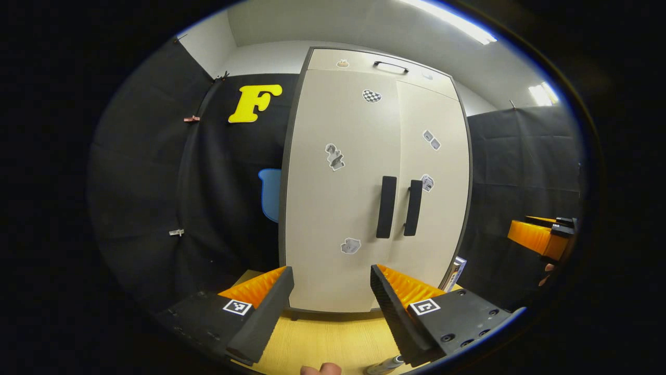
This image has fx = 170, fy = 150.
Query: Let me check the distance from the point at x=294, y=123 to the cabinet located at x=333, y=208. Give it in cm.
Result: 23.0cm.
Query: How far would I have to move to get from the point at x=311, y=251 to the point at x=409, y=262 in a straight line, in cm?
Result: 25.6cm.
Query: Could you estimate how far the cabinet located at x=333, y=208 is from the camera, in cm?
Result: 34.6cm.
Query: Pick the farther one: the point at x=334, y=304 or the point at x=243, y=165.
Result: The point at x=243, y=165.
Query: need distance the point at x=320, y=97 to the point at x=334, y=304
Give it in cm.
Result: 61.4cm.
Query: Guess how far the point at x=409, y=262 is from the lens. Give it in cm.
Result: 36.5cm.
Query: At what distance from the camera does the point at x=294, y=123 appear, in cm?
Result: 33.6cm.
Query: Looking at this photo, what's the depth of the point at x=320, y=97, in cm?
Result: 33.6cm.
